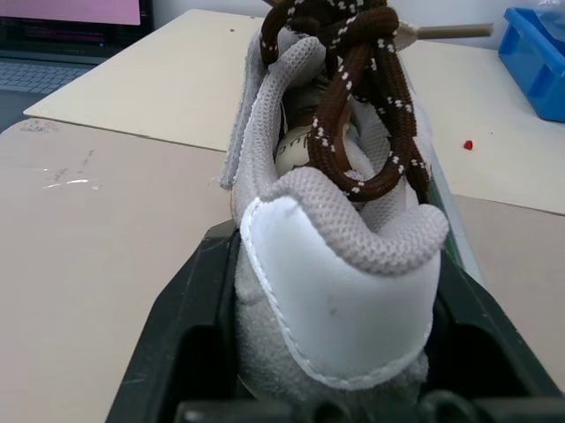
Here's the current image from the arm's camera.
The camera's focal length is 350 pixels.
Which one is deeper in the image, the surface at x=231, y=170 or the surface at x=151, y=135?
the surface at x=151, y=135

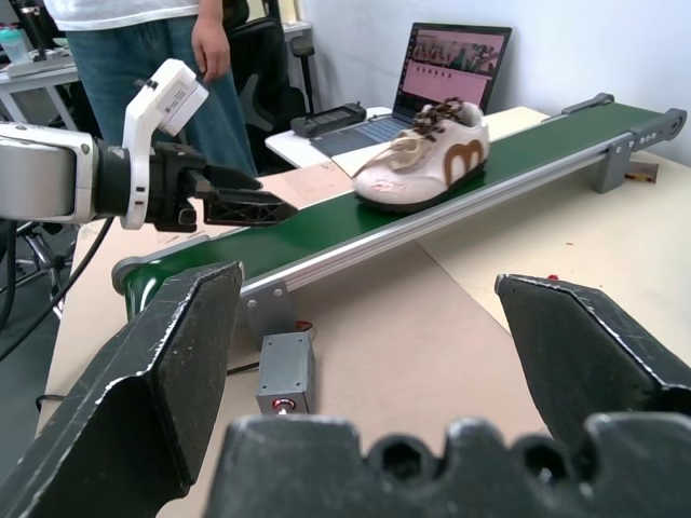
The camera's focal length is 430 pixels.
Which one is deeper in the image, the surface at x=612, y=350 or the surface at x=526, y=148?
the surface at x=526, y=148

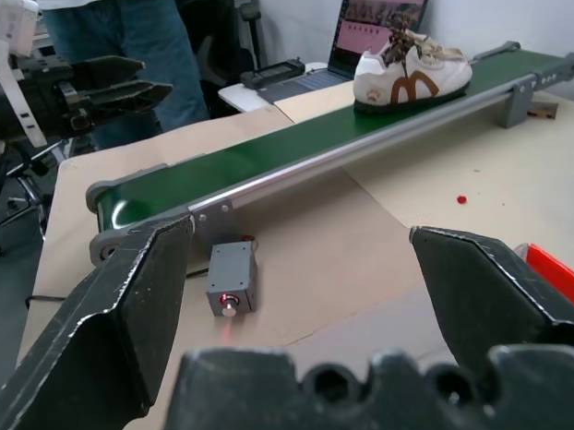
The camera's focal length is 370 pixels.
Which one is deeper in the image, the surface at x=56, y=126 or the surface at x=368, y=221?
the surface at x=368, y=221

